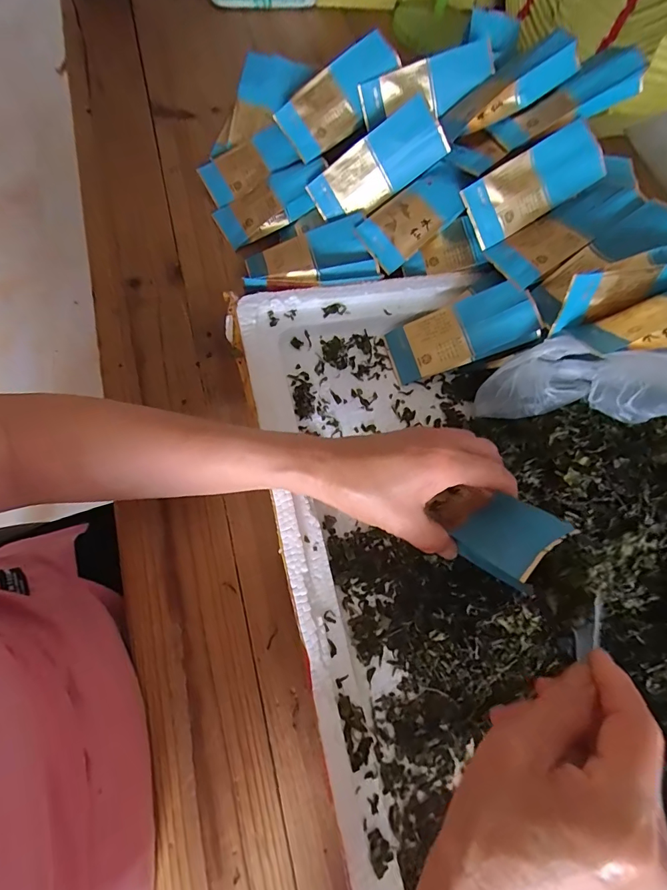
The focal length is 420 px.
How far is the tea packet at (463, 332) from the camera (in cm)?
38.0
